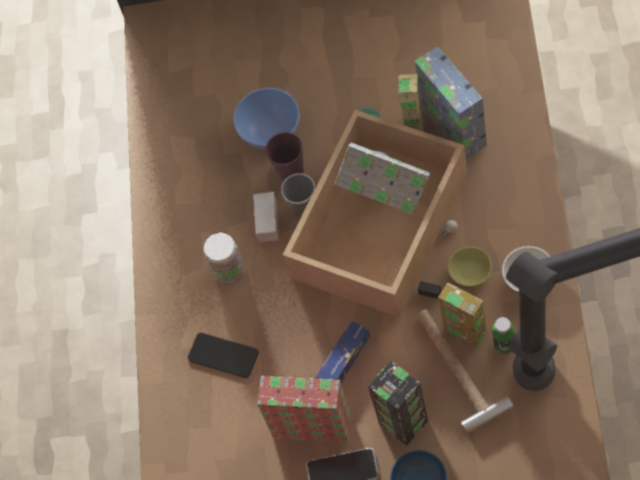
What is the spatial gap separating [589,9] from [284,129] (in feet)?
4.56

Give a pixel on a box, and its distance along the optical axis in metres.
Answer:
[451,101], 3.648 metres

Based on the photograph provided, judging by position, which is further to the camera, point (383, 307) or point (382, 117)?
point (382, 117)

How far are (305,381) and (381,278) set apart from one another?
392 millimetres

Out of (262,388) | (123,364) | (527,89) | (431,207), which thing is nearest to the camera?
(262,388)

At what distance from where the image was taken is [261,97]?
391.3 cm

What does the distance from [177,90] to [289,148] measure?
0.35 metres

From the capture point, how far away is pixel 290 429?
3.52m

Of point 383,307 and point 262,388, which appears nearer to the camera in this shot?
point 262,388

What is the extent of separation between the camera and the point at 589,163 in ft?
15.43

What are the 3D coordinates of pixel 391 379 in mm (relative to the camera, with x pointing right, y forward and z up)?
(141, 3372, -275)

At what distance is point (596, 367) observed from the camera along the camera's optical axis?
174.65 inches

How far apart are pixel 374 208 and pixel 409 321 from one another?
0.936 feet

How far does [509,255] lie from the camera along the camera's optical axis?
3651 millimetres

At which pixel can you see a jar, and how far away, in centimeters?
(224,259), 364.7 centimeters

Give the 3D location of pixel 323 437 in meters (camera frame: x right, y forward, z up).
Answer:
(0.007, 3.545, -0.410)

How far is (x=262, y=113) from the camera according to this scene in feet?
12.89

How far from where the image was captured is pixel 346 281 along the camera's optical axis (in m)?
3.61

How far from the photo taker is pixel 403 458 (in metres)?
3.50
